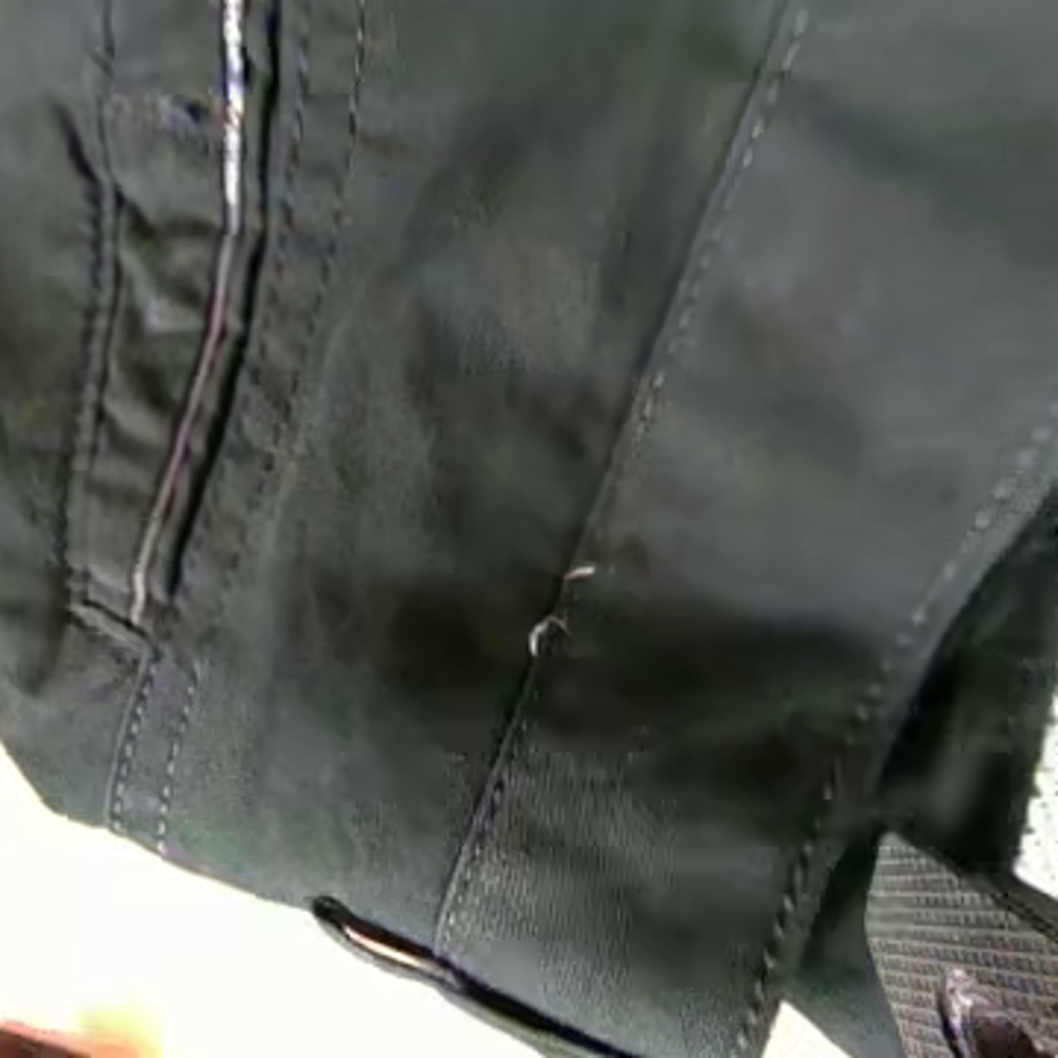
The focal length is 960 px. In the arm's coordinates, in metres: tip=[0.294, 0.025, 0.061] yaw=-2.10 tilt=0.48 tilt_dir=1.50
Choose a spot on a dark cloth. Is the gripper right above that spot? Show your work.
Dark cloth: pixel (474, 730)
Going straight down, the gripper lands at: (539, 681)
Gap right in the image ≈ -0.007 m
Gap up in the image ≈ -0.009 m
Image right, in the arm's axes = (cos(yaw), sin(yaw)) = (cos(-2.10), sin(-2.10)) = (-0.505, -0.863)
Image up, in the arm's axes = (-sin(yaw), cos(yaw)) = (0.863, -0.505)
Move = gap right × image right + gap up × image up = -0.007 × (-0.505, -0.863) + (-0.009) × (0.863, -0.505) = (-0.004, 0.011) m
New position = tip + move = (0.294, 0.025) + (-0.004, 0.011) = (0.290, 0.036) m
Length of the move = √((-0.004)² + 0.011²) = 0.012 m
Lined up (within 0.02 m)? 0.012 < 0.02, so yes
